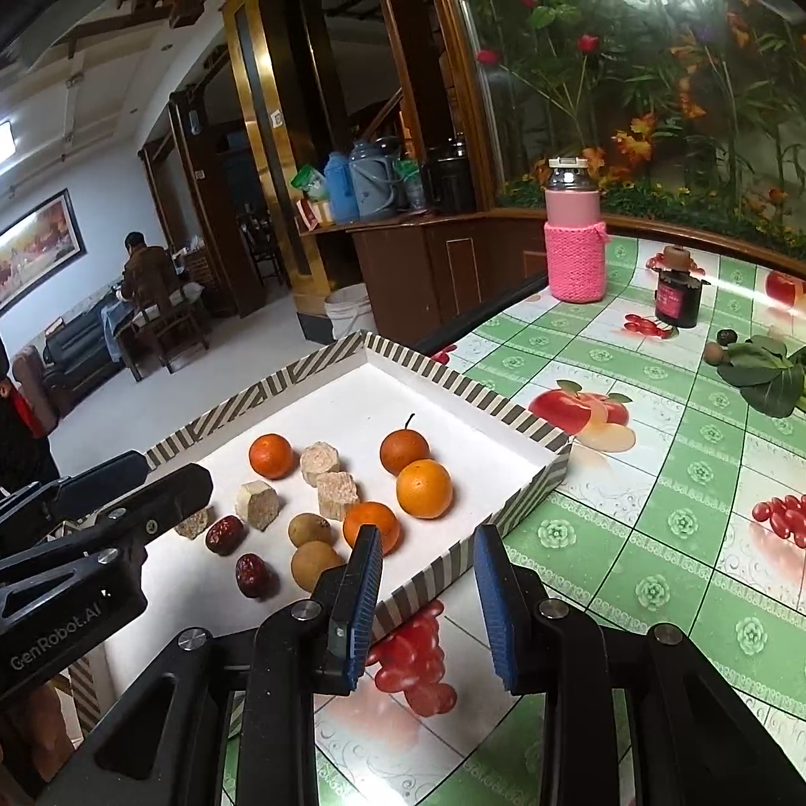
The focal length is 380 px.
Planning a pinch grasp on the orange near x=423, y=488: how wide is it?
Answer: about 3.1 centimetres
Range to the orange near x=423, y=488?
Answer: about 21.0 centimetres
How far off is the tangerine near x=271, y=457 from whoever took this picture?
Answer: about 25.4 centimetres
